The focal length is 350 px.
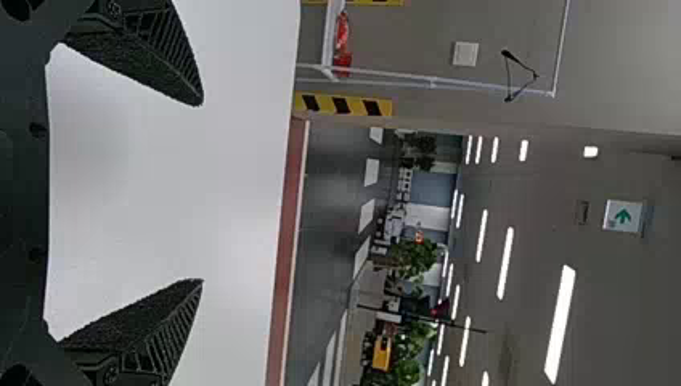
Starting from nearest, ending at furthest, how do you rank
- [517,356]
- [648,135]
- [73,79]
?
1. [73,79]
2. [648,135]
3. [517,356]

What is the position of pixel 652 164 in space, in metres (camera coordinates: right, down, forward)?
(2.357, -0.202, 2.600)

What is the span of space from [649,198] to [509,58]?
6.019 ft

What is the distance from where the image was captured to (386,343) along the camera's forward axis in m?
9.133

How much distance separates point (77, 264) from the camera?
22.0 cm

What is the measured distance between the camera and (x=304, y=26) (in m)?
2.090

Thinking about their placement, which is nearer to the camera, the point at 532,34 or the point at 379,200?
the point at 532,34

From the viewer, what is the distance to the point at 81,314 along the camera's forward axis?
0.743 feet

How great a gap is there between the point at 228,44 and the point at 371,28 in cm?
187.0

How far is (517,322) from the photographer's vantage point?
512.0cm

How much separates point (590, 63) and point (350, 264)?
17.078 feet

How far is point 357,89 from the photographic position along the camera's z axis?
80.21 inches

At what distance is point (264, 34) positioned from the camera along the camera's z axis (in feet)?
1.343

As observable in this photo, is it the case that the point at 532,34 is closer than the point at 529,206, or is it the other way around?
the point at 532,34

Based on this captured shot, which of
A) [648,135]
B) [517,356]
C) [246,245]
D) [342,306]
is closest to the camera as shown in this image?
[246,245]

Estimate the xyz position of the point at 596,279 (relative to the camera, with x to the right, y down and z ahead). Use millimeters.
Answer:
(2333, 797, 3140)

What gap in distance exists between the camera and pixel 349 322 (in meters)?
6.983

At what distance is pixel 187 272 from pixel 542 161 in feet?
18.679

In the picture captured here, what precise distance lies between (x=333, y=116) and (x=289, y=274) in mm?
1542

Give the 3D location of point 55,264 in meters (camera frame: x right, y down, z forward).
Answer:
(-0.171, 0.044, 0.206)

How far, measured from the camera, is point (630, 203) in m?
2.577

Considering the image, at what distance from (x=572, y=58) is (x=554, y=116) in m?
0.304

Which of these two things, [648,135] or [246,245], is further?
[648,135]
